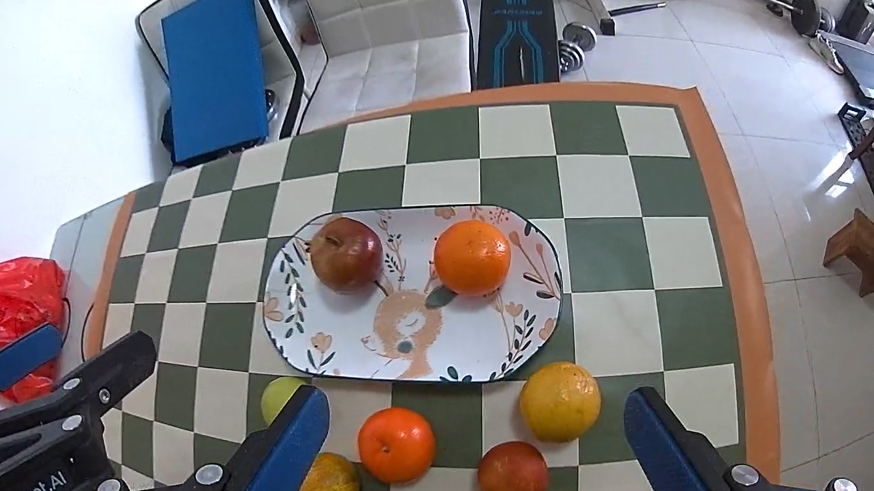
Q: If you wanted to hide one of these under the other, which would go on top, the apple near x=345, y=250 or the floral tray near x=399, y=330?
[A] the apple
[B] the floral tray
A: [B] the floral tray
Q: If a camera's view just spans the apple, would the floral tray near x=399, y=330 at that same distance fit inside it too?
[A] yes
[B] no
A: [B] no
